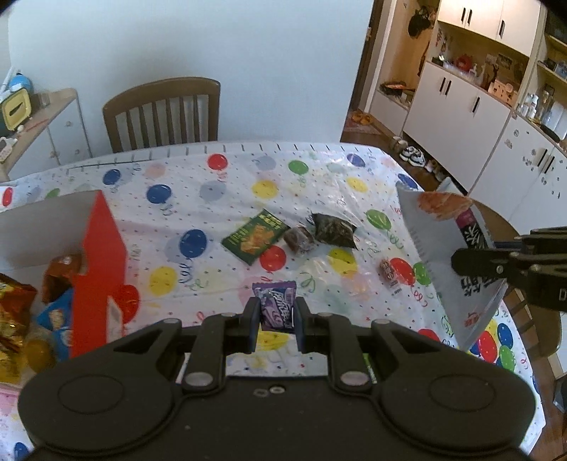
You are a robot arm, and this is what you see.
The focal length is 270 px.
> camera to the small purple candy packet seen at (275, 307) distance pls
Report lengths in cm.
The camera sees the small purple candy packet seen at (275, 307) at a depth of 14.7 cm.
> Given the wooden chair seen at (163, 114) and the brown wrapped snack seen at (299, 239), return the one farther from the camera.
Ranking the wooden chair seen at (163, 114) and the brown wrapped snack seen at (299, 239) by depth, the farther comes out as the wooden chair.
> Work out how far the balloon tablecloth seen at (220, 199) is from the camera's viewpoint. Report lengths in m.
Along the camera's viewing axis, the balloon tablecloth seen at (220, 199) is 0.408 m out.
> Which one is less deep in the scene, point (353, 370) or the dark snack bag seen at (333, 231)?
Comparing how far point (353, 370) and the dark snack bag seen at (333, 231) are from the camera, the nearer is point (353, 370).
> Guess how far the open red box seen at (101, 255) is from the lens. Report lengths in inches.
The distance from the camera to the open red box seen at (101, 255) is 8.9 in.
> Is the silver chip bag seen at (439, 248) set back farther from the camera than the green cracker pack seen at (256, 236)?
no
